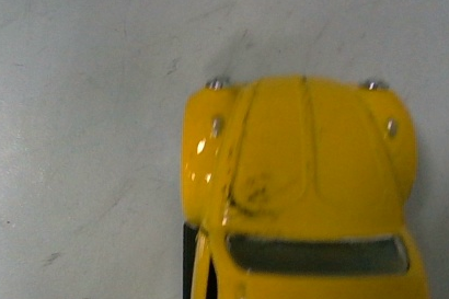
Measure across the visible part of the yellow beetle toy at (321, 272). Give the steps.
True size ≈ 4.8 cm
Opposite edges: (184, 274), (423, 272)
Apparent size = √((423 - 184)² + (274 - 272)²) = 239 px
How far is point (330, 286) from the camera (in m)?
0.068
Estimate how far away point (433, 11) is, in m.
0.102
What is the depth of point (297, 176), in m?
0.075
